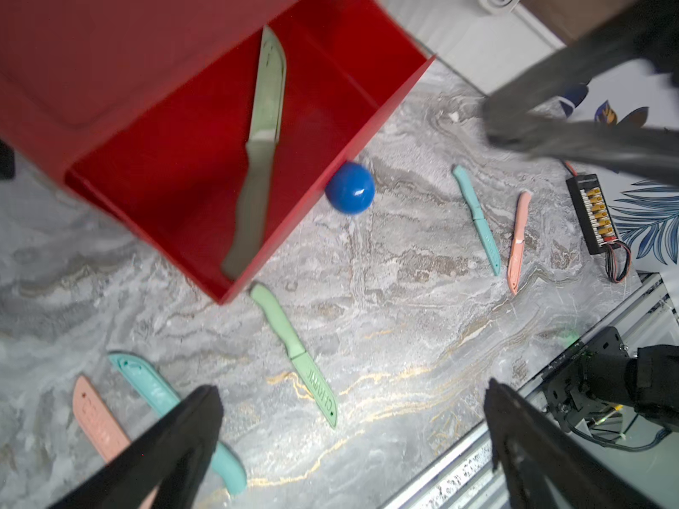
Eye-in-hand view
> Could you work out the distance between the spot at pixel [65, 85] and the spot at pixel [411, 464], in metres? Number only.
0.420
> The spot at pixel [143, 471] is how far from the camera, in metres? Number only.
0.067
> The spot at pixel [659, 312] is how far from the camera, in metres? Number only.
0.532
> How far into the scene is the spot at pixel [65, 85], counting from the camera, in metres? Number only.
0.107
